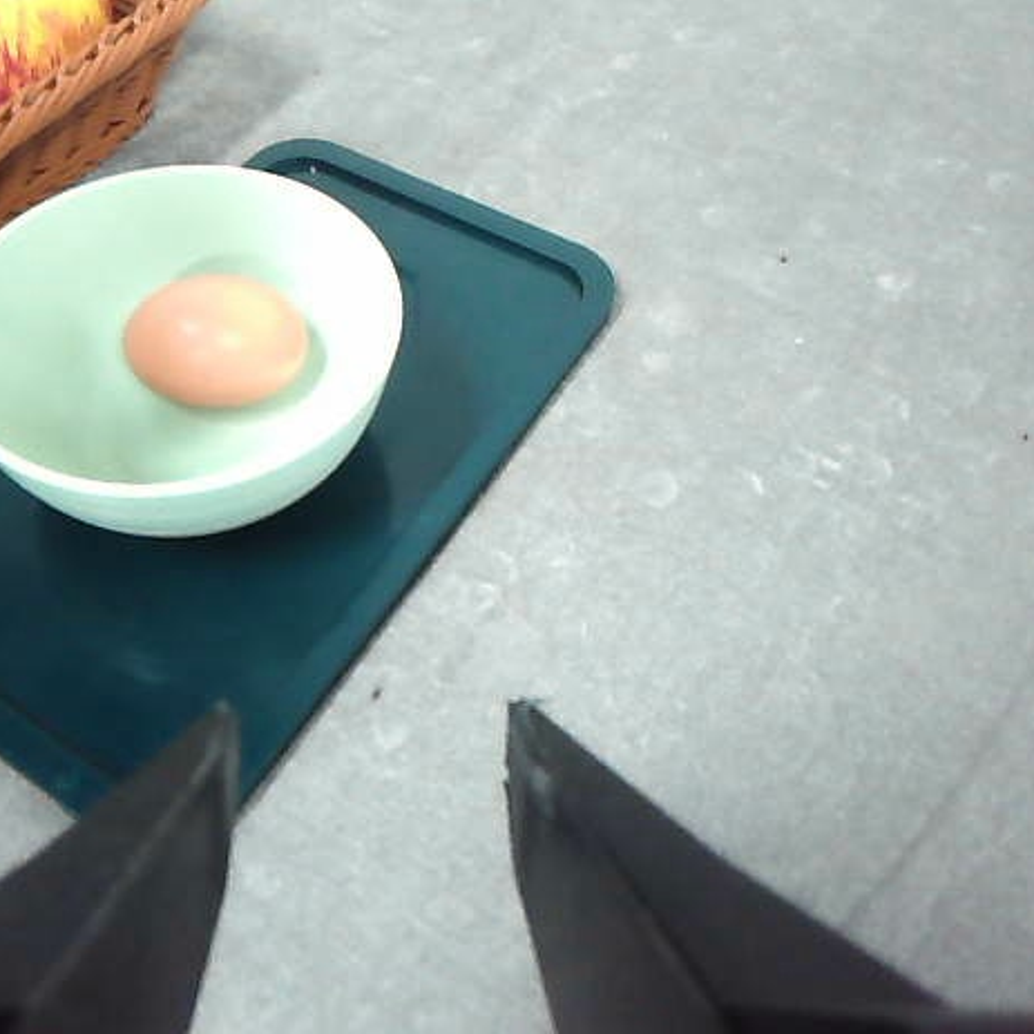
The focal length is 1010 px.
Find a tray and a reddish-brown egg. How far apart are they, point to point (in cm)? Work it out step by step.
Tray: at (193, 610), depth: about 30.5 cm
Reddish-brown egg: at (217, 338), depth: about 31.7 cm
Difference across the image: about 8.5 cm
Depth difference = 31.7 - 30.5 = 1.2 cm
Straight-line distance = sqrt(difference across the image^2 + depth difference^2) = sqrt(8.5^2 + 1.2^2) = 8.6 cm
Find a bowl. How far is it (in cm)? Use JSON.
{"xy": [170, 347], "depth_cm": 32.0}
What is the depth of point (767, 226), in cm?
40.7
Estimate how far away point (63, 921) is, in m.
0.077
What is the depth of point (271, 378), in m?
0.319
